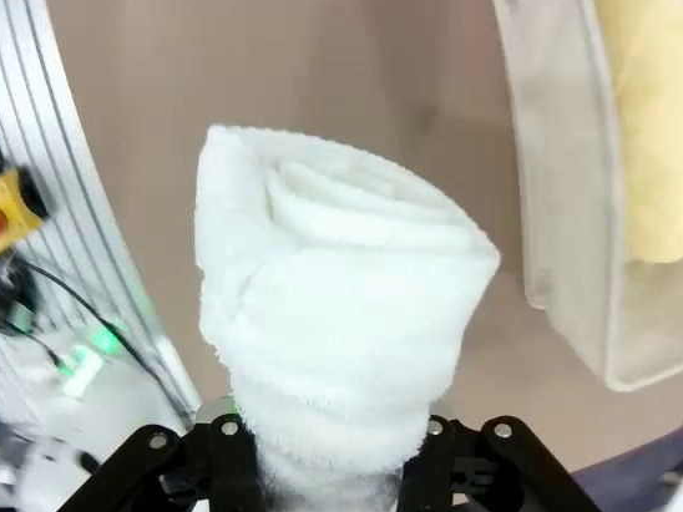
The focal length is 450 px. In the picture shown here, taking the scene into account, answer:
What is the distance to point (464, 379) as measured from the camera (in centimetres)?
40.4

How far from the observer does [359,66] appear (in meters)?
0.291

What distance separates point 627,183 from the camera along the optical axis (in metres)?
0.269

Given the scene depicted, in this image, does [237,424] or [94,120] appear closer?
[237,424]

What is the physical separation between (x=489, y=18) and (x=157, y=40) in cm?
23.5

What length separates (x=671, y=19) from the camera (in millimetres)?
188

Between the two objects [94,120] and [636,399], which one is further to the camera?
[636,399]

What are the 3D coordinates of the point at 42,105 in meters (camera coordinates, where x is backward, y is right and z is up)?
(-0.422, -0.346, 0.178)

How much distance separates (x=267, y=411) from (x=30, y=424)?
2.597 feet

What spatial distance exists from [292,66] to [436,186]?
0.444ft

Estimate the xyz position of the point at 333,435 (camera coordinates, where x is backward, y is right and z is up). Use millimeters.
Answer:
(-103, -2, -44)

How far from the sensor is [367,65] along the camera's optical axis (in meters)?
0.291

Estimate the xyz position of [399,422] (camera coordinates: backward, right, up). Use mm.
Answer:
(-107, 15, -42)

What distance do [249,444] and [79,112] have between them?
0.305 metres

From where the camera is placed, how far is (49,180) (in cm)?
46.1

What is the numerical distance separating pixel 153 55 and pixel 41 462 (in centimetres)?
45.0

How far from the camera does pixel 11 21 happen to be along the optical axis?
37.4 cm

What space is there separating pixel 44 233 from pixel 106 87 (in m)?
0.302

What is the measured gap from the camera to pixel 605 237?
0.731ft

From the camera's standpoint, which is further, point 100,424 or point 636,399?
point 100,424

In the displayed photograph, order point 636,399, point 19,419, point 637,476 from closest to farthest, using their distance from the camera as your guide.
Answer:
point 636,399 < point 19,419 < point 637,476

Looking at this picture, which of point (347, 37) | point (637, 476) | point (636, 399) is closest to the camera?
point (347, 37)

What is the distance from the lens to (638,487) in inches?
61.52
